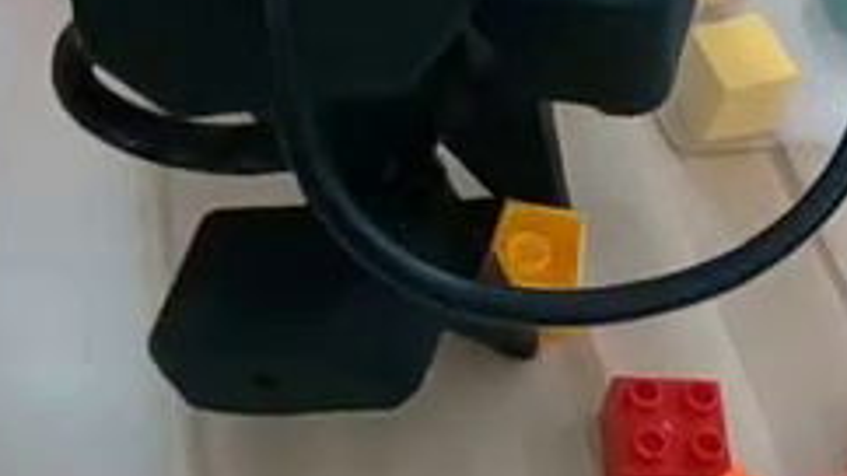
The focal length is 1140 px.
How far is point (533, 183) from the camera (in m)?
0.337
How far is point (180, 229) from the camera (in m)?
0.348
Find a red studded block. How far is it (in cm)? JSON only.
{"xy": [666, 453], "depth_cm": 30.8}
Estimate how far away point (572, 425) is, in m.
0.334
